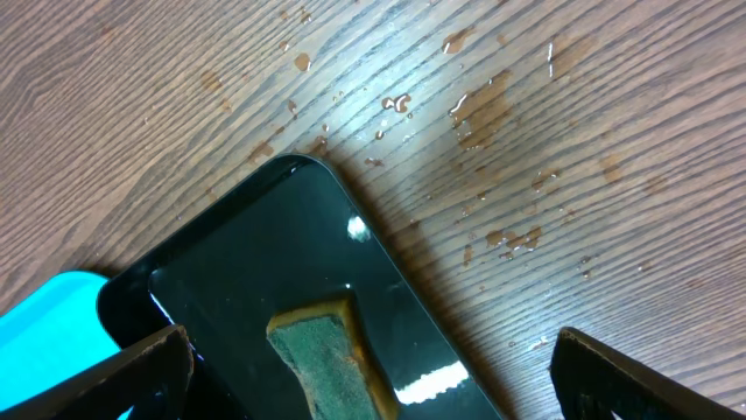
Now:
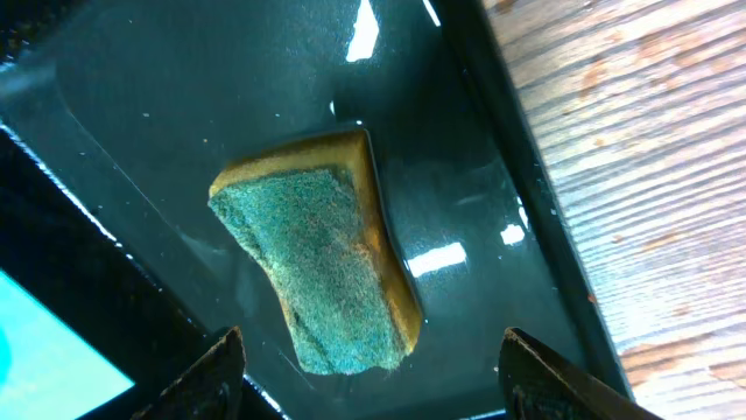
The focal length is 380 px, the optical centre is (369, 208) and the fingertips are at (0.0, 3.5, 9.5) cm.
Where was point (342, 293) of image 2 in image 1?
[341, 387]
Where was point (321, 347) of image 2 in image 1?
out of view
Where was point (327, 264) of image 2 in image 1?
[331, 369]
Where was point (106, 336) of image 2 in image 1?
out of view
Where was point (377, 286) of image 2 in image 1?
[363, 382]
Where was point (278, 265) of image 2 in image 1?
[304, 372]
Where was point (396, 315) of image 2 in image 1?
[377, 402]
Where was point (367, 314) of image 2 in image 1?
[359, 401]
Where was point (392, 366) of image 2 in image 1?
out of view
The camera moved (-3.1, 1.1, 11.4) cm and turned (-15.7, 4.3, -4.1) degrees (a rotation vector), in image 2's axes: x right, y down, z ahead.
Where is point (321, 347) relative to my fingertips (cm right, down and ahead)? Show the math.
Same point in image 1: out of view, so can't triangulate
Estimated depth ~ 15.9 cm
Right of the camera = (x - centre x) * depth / focal length = (321 - 369) * 15.9 / 380 = -2.0 cm
Down from the camera = (y - centre y) * depth / focal length = (347 - 208) * 15.9 / 380 = 5.8 cm
From the fingertips = (right, down, depth) - fingertips = (-2.0, 5.8, 15.9) - (0.0, 3.5, 9.5) = (-2.0, 2.3, 6.4) cm
Between the fingers? no
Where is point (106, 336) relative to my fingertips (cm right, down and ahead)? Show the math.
Same point in image 1: out of view, so can't triangulate
Estimated depth ~ 16.0 cm
Right of the camera ~ -11.2 cm
Down from the camera ~ 5.5 cm
From the fingertips = (right, down, depth) - fingertips = (-11.2, 5.5, 16.0) - (0.0, 3.5, 9.5) = (-11.2, 2.0, 6.5) cm
Between the fingers? no
